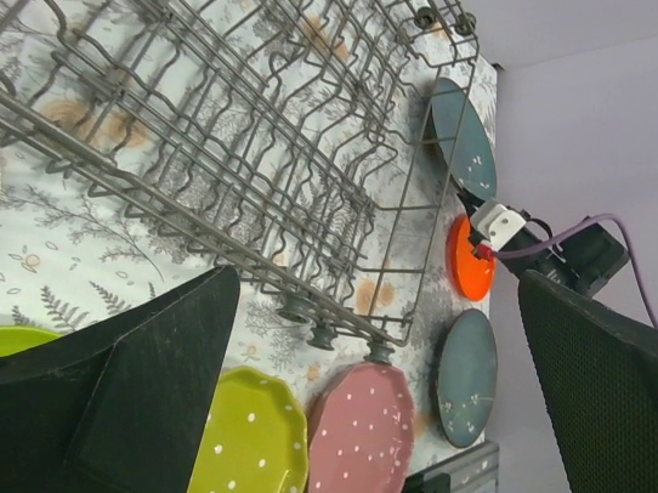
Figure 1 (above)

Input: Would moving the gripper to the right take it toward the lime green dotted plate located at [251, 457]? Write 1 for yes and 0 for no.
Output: 0
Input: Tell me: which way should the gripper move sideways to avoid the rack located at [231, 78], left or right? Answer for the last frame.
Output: Right
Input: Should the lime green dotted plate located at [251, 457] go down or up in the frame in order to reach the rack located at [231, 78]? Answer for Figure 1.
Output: Up
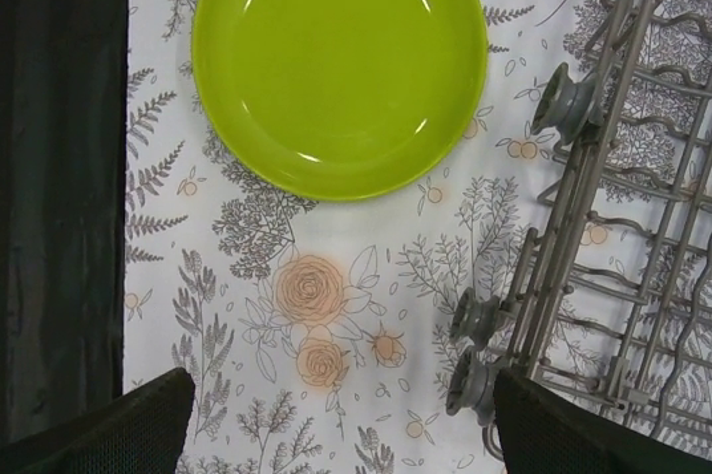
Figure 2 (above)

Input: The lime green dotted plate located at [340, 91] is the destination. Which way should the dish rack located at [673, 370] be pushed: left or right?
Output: Left
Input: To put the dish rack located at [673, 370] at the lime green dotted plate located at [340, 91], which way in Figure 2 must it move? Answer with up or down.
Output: Up
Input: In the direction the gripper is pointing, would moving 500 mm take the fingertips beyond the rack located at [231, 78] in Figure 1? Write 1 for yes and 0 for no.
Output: 1
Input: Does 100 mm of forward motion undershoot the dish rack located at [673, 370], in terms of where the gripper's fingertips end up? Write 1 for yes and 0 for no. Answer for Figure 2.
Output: 0
